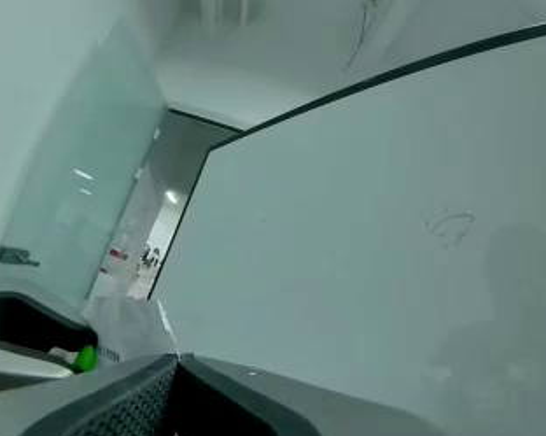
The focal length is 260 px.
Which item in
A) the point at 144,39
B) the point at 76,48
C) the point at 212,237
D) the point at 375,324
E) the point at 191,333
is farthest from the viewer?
the point at 144,39

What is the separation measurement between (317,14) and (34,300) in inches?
107.78

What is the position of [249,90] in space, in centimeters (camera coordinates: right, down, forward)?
(-14.5, -100.9, 200.2)

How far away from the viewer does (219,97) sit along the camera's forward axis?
1.93m

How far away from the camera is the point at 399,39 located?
2.06 meters

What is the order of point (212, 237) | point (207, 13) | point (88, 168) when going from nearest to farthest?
point (212, 237) < point (88, 168) < point (207, 13)

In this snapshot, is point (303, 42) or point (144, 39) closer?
point (144, 39)

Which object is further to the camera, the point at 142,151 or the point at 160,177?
the point at 160,177

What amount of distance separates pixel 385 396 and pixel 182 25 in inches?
109.09

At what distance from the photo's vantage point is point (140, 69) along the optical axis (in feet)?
4.85

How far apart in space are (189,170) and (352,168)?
2.53 m

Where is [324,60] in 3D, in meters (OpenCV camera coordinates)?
(0.516, -1.362, 2.225)

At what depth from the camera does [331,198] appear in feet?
1.36

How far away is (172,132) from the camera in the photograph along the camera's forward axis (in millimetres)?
2170

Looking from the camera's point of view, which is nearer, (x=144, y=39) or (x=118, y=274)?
(x=144, y=39)

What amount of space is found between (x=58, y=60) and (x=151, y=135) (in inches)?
37.96

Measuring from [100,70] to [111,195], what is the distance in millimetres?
789

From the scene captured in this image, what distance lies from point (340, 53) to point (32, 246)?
2.78 m

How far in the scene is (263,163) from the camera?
1.952 ft

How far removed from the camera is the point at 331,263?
0.37 meters

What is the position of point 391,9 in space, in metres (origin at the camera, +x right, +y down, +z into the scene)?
(0.981, -1.503, 1.728)

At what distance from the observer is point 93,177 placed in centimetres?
128.5

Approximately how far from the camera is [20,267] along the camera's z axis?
2.736 ft
